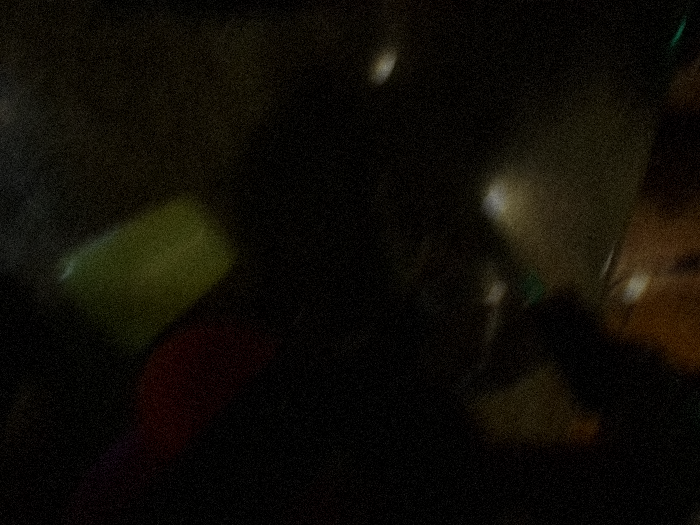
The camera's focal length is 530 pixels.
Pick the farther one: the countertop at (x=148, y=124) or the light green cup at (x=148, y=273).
The countertop
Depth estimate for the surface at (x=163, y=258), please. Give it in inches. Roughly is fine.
Approximately 14in
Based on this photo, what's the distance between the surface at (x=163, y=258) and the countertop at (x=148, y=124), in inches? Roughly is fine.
Approximately 4in
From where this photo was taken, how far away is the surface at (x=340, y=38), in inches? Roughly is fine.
Approximately 16in
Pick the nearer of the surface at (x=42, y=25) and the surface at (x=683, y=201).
The surface at (x=42, y=25)
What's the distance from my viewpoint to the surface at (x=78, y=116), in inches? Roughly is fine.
Approximately 15in
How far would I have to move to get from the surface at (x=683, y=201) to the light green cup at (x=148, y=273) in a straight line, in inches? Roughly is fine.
Approximately 55in
